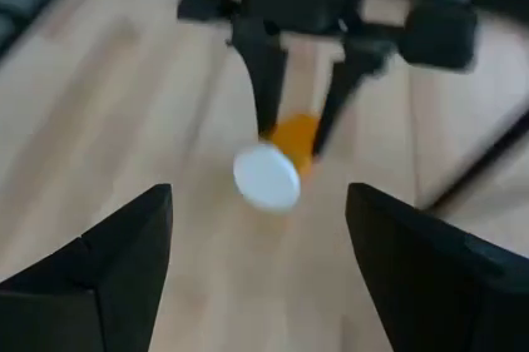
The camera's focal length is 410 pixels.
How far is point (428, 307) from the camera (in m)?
0.07
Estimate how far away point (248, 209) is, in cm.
30.1
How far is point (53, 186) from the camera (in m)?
0.29
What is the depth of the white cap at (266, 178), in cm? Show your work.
Actual size ≈ 4.9 cm
Opposite edges: (240, 152), (293, 204)
Size in the image = sqrt((293 - 240)^2 + (204 - 152)^2) = 74 px
Distance from the camera = focal length * actual size / size in the image = 410 * 4.9 / 74 = 27.1 cm
